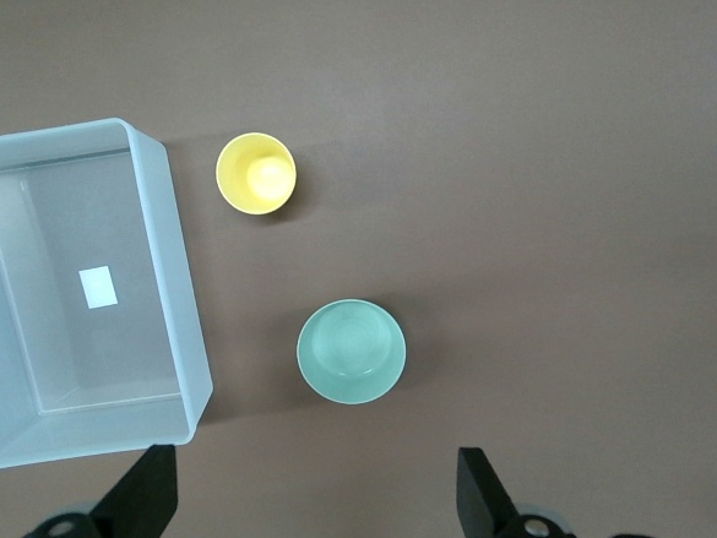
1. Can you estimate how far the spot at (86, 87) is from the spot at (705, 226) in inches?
28.1
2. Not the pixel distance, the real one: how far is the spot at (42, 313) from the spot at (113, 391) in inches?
4.9
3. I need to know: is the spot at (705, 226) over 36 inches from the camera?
no
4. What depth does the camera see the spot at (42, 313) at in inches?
21.8
